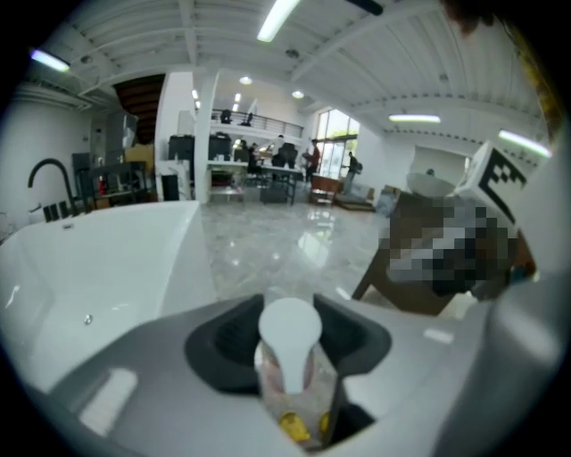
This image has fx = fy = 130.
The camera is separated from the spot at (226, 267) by 0.940 meters.
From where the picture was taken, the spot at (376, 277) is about 0.668 meters away.
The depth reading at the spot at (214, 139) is 2.129 meters.
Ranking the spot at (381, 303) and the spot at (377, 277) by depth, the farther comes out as the spot at (381, 303).
